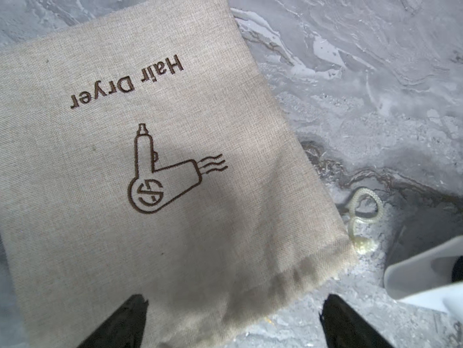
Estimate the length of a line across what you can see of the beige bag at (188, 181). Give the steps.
True span ≈ 21.4 cm
Endpoints: (3, 242), (300, 145)
Apparent span = √((300 - 3)² + (242 - 145)²) = 312 px
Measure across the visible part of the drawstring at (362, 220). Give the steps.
True span ≈ 2.1 cm
Endpoints: (349, 221), (378, 220)
Apparent span = √((378 - 349)² + (221 - 220)²) = 29 px
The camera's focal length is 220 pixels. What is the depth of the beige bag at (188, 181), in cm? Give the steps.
Distance = focal length · true span / apparent span = 220 · 21.4 / 312 = 15.1 cm
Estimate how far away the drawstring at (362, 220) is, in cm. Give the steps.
Distance = focal length · true span / apparent span = 220 · 2.1 / 29 = 15.9 cm
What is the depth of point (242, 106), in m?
0.178
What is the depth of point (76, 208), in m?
0.151
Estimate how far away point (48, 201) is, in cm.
15.0
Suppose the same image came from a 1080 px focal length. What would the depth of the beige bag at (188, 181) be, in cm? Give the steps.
Distance = focal length · true span / apparent span = 1080 · 21.4 / 312 = 74.1 cm
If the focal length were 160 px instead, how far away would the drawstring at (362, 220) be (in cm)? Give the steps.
Distance = focal length · true span / apparent span = 160 · 2.1 / 29 = 11.6 cm
